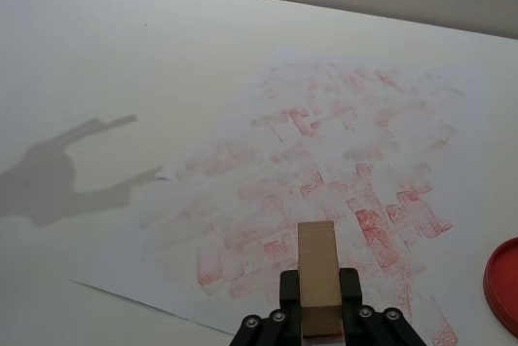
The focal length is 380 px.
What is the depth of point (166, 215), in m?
0.235
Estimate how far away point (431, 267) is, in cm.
20.4
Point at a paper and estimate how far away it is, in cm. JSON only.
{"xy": [361, 144], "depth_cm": 28.2}
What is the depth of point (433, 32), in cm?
42.4
